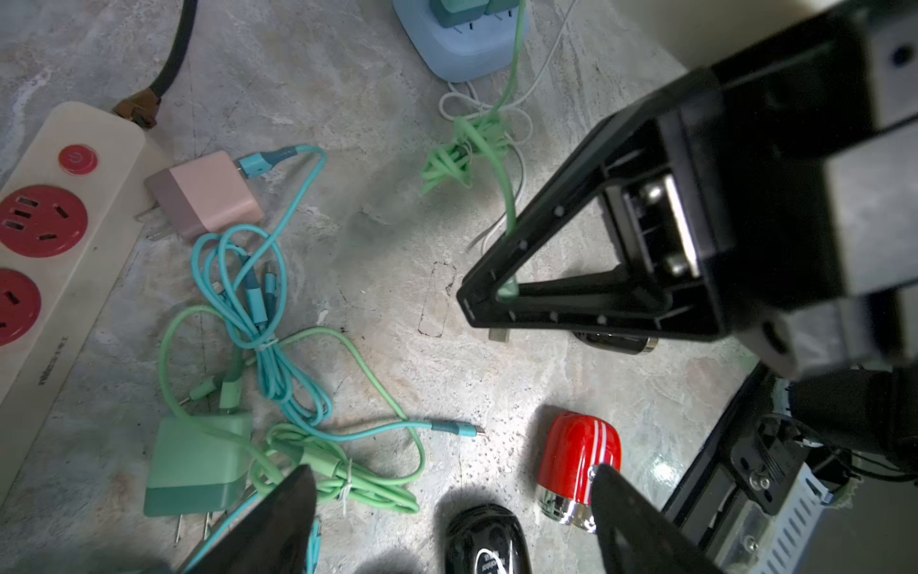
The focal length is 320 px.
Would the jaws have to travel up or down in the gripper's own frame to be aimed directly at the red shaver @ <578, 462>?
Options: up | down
down
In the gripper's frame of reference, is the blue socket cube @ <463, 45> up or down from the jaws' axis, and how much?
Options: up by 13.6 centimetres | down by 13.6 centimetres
up by 13.6 centimetres
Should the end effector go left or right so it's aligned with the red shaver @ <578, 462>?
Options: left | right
right
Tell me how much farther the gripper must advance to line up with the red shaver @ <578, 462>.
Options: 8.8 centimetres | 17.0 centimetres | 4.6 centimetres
8.8 centimetres
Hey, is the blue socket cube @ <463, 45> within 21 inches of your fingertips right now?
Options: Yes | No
Yes
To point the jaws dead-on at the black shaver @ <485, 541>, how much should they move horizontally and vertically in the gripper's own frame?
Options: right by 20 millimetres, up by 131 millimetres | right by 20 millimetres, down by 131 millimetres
right by 20 millimetres, down by 131 millimetres
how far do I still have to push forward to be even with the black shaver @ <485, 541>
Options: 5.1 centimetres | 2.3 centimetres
5.1 centimetres
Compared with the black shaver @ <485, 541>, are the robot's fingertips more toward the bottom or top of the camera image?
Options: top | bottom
top
